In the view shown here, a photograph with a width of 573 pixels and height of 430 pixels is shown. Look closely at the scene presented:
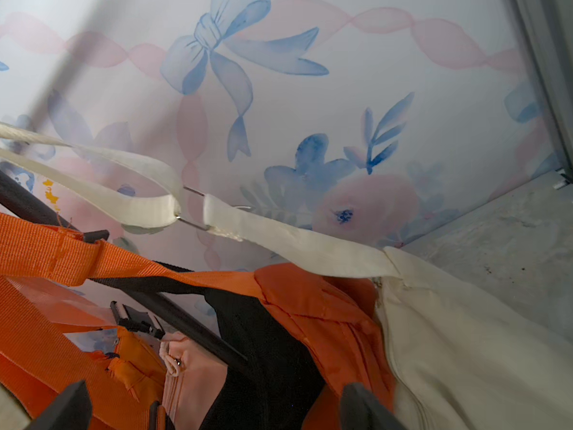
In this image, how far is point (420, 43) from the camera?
388 millimetres

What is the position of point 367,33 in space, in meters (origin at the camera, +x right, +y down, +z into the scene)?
(0.081, -0.181, 0.374)

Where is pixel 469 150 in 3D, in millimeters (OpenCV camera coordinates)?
(224, -77, 470)

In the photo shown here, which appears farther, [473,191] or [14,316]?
[473,191]

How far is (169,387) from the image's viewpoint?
40.9cm

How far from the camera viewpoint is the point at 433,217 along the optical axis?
1.731ft

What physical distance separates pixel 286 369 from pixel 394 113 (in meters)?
0.306

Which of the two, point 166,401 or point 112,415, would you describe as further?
point 166,401

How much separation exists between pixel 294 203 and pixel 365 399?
16.07 inches

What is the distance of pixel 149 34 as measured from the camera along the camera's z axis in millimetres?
338

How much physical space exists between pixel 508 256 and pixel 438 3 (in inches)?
10.97

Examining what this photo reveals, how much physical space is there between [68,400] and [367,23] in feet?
1.313

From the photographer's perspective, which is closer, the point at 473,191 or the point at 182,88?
the point at 182,88

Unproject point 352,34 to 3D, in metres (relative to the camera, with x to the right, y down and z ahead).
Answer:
(0.066, -0.181, 0.371)

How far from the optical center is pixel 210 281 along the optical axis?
0.232 m

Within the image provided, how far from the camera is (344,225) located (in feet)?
1.714

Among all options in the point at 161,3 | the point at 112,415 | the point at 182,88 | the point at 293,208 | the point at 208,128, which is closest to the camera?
the point at 112,415

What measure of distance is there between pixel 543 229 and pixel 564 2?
8.61 inches

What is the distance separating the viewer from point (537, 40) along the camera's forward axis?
1.242 feet

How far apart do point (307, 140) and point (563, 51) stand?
0.253 meters

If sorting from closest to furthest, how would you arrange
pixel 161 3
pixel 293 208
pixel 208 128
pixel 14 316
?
pixel 14 316, pixel 161 3, pixel 208 128, pixel 293 208

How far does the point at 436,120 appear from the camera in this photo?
0.442 metres

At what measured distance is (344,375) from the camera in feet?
0.861
